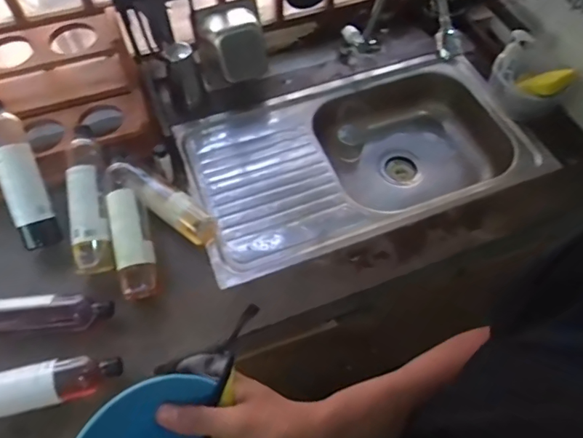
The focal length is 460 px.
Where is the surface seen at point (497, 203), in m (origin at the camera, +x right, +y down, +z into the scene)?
(0.429, -0.033, 0.964)

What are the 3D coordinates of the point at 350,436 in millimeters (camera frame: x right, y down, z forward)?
(50, 187, 398)

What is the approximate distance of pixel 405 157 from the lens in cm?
118.5

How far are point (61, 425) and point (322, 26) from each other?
1031mm

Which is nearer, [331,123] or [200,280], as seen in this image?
[200,280]

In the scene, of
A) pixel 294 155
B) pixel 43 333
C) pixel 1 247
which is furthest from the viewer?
pixel 294 155

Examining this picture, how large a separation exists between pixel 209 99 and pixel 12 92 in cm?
44.0

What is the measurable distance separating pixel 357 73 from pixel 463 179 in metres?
0.375

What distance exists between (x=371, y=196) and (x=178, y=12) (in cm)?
59.6

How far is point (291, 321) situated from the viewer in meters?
0.857

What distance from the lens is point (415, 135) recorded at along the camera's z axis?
4.096 feet

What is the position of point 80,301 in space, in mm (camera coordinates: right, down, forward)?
(-355, 139, 779)

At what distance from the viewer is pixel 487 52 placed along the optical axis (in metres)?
1.182

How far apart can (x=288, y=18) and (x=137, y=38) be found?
38.0 centimetres

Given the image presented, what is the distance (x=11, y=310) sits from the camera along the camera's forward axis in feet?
2.472

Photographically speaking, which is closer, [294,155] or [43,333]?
[43,333]

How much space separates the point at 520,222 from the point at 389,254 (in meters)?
0.304

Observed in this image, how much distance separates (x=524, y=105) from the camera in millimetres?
1020

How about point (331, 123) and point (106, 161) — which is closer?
point (106, 161)

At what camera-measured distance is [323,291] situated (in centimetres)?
85.1

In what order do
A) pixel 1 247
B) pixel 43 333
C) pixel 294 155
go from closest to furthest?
pixel 43 333, pixel 1 247, pixel 294 155

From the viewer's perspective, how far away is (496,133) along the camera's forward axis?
3.656 ft

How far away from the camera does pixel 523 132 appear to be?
3.391 feet
